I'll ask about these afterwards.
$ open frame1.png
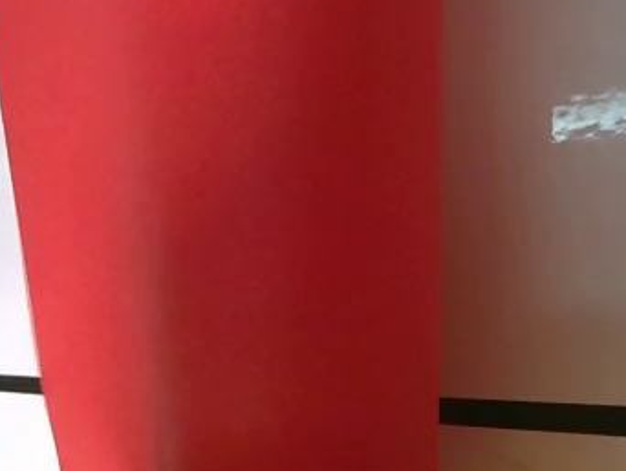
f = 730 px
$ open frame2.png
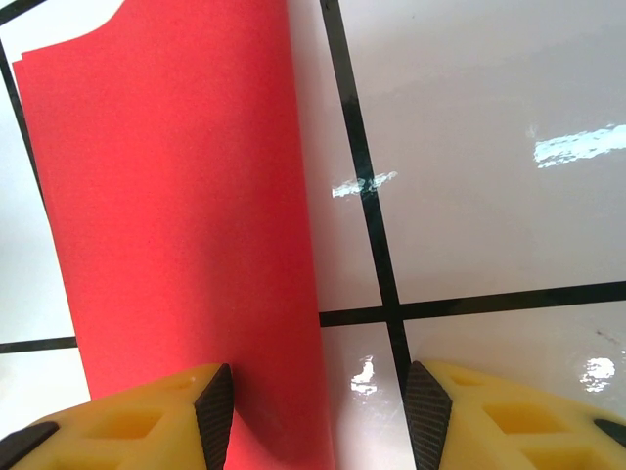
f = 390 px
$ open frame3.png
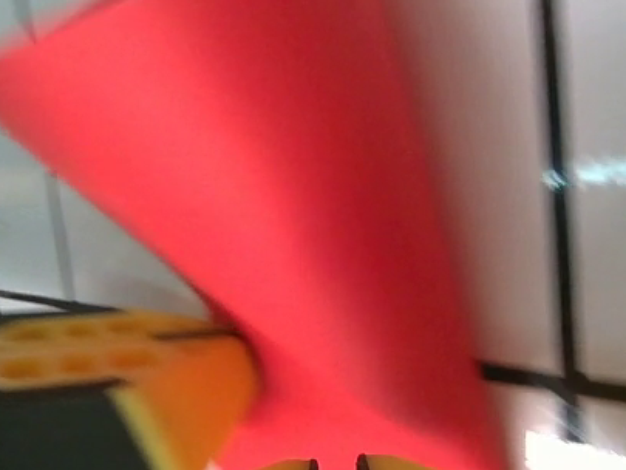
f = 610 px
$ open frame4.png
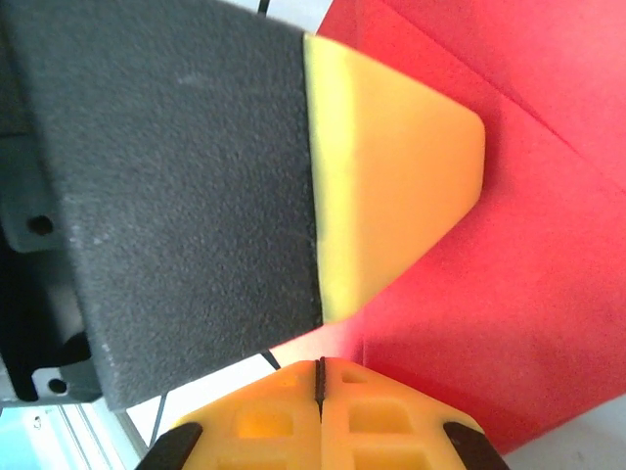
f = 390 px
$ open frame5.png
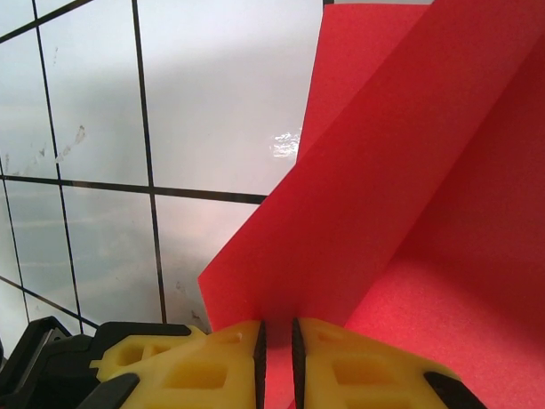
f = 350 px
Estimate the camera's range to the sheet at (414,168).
Its depth is about 4 in.
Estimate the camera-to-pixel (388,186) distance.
About 4 in from the camera.
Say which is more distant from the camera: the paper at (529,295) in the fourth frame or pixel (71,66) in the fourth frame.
The paper at (529,295) in the fourth frame, I'd say.
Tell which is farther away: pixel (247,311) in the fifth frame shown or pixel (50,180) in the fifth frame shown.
Farther: pixel (50,180) in the fifth frame shown
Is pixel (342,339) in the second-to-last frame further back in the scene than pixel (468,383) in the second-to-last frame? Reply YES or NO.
YES
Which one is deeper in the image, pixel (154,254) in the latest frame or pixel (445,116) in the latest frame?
Probably pixel (154,254) in the latest frame.
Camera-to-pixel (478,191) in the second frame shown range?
3 in from the camera.
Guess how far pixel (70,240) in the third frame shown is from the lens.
It's roughly 9 in from the lens.
